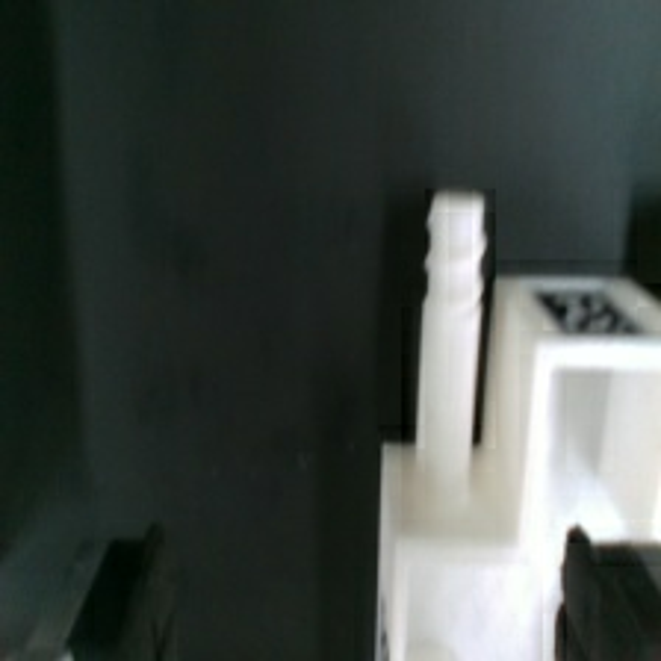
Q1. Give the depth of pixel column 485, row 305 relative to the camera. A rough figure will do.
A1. 137 mm.

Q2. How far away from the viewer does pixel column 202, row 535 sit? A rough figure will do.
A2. 149 mm.

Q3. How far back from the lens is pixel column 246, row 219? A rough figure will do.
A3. 131 mm.

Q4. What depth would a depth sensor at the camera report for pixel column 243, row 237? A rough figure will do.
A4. 132 mm.

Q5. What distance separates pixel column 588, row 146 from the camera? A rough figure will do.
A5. 129 mm.

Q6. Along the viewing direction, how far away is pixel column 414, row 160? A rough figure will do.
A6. 129 mm.

